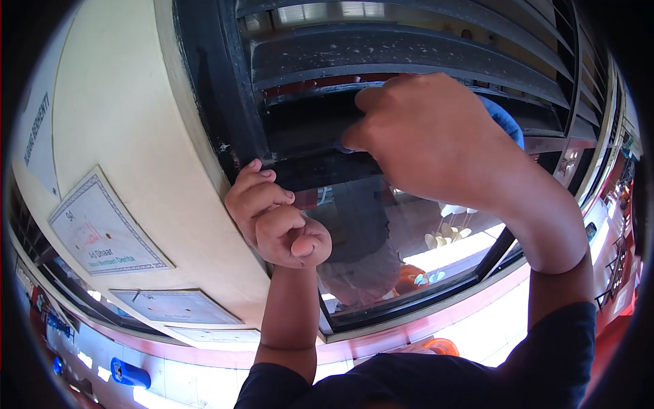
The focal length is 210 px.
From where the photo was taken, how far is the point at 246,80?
152 mm

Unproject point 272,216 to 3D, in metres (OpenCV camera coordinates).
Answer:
(-0.040, 0.006, 0.146)

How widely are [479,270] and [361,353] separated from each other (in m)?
1.463

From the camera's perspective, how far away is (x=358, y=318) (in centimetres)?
74.4

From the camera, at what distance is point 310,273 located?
0.257 m

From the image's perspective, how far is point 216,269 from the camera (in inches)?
9.80

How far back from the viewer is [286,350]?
0.265 metres

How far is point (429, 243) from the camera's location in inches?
22.44

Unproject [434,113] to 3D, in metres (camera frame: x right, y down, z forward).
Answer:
(0.064, -0.058, 0.105)

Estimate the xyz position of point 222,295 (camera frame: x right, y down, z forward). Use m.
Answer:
(-0.183, 0.151, 0.309)

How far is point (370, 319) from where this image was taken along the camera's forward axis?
746 millimetres

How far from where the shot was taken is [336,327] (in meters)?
0.719

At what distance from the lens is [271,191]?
0.155 meters
